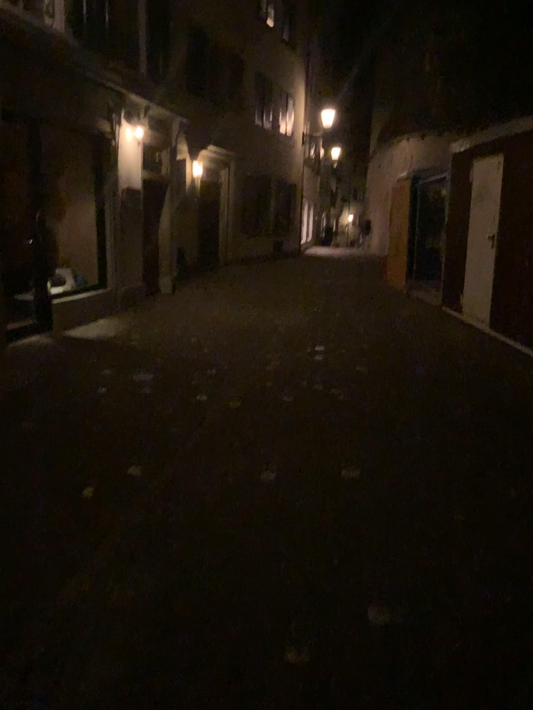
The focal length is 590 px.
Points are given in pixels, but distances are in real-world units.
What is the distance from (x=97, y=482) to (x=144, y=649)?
4.12 ft

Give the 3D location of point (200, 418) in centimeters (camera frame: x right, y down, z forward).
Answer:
(-46, 50, 412)

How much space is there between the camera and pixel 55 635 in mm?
2078

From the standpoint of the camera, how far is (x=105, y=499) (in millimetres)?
2975

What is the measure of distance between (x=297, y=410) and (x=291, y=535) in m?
1.68

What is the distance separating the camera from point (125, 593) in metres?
2.29

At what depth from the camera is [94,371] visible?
4.92 metres

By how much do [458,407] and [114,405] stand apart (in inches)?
98.3

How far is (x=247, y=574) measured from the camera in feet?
7.90

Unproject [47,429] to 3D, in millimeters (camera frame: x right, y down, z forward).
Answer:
(-1369, 519, 3719)

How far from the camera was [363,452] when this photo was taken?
357 cm

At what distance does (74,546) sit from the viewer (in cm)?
258

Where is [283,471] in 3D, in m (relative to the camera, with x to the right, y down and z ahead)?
(0.10, 0.70, 3.31)

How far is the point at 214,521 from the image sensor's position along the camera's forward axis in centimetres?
280

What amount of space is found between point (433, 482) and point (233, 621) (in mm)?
1466

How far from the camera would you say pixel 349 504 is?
2.94m
